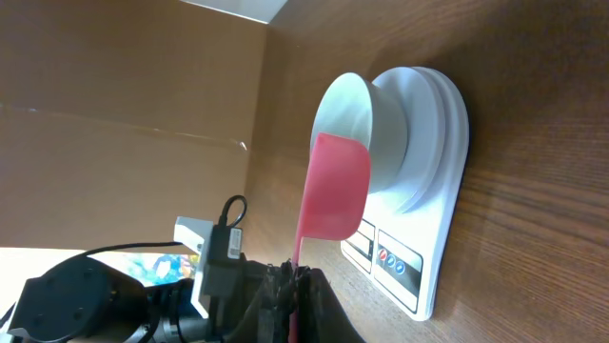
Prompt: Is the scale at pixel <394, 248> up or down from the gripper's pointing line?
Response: down

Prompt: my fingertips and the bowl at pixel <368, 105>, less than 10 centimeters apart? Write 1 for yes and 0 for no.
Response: 0

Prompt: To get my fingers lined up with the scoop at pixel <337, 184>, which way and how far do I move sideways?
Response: right: 1.3 centimeters

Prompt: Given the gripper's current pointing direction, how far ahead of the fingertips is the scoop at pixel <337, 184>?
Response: 3.0 centimeters

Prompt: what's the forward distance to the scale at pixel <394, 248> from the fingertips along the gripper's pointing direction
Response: 16.7 centimeters

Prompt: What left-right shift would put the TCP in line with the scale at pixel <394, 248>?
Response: right: 8.8 centimeters

